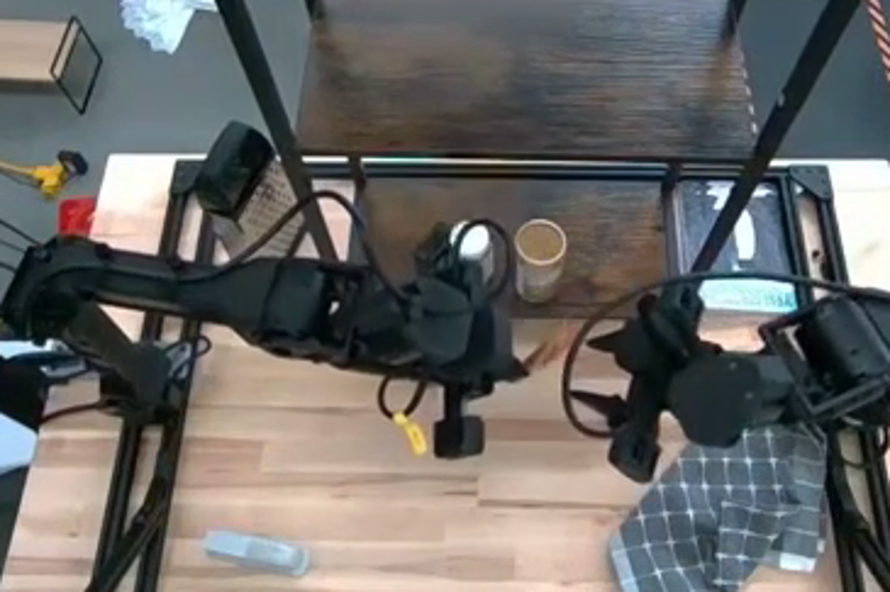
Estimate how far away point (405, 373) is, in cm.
66.6
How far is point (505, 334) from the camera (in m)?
0.66
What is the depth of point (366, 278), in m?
0.62
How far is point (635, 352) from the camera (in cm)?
61.3
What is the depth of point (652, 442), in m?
0.65
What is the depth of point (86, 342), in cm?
75.9
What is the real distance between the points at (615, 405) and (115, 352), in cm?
53.1
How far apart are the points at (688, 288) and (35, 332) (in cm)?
57.4
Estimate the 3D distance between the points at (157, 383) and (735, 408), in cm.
68.3
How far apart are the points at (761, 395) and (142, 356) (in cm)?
68.8
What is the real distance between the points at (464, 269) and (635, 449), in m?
0.22
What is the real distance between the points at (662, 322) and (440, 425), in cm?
21.6
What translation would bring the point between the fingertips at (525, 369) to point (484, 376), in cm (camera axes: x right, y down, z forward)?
-4.1, 0.0, -6.3
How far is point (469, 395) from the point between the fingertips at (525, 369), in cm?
8.6
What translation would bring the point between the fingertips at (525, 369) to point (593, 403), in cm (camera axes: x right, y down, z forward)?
5.7, 2.3, -7.3
